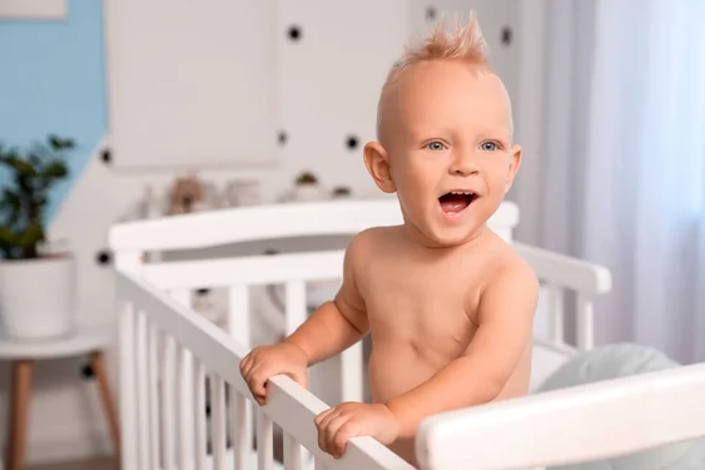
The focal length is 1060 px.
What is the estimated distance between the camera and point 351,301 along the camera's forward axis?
45.0 inches

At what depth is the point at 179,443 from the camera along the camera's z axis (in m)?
1.41

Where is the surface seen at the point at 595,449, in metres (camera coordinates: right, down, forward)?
(0.16, 0.14, 0.68)

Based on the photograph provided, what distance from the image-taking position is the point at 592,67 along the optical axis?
251 centimetres

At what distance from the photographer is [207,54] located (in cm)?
293

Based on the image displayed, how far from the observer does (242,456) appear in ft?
3.69

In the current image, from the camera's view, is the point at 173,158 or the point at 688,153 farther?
the point at 173,158

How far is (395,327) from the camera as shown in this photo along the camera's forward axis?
106cm

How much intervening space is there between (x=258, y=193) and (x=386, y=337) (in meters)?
1.90

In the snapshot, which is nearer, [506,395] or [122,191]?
[506,395]

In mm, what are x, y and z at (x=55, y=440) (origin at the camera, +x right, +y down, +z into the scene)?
(-819, 566, 2935)

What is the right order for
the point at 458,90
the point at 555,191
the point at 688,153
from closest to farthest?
the point at 458,90 → the point at 688,153 → the point at 555,191

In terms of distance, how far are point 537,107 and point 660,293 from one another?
72 cm

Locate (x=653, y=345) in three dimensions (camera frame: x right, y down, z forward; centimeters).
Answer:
(65, 24, 232)

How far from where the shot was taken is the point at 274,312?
2657mm

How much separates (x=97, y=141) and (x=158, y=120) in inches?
6.8

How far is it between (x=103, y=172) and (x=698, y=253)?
156cm

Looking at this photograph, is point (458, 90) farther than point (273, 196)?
No

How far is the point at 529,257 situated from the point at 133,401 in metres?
0.74

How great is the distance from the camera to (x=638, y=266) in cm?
232

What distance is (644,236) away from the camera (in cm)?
231

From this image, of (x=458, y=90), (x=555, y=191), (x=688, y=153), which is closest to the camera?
(x=458, y=90)

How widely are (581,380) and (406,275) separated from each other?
1.81ft
